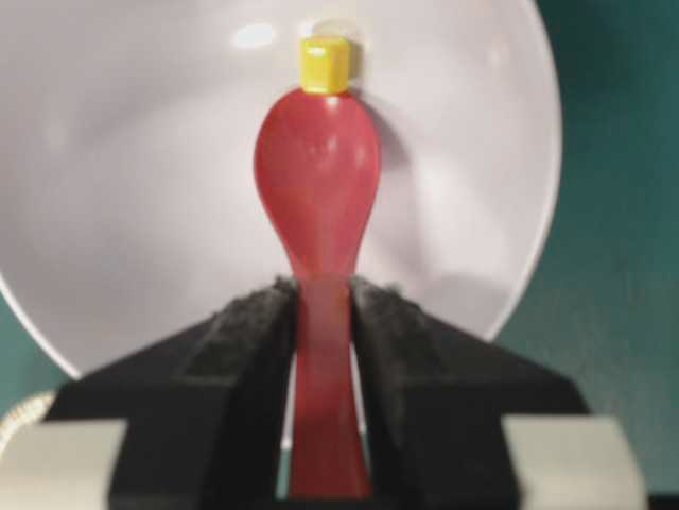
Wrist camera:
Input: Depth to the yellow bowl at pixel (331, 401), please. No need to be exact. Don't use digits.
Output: Not in this picture
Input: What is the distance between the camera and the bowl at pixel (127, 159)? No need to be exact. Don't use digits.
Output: Two hundred seventeen millimetres
